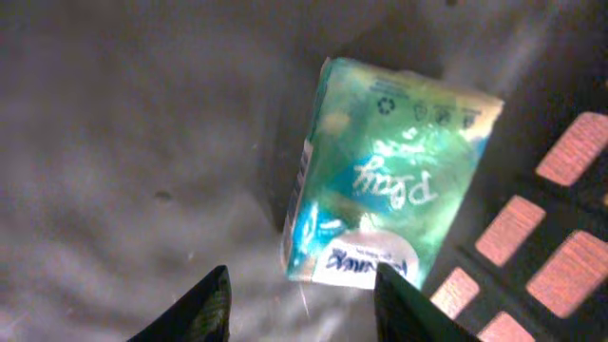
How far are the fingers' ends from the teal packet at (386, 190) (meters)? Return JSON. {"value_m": 0.038}
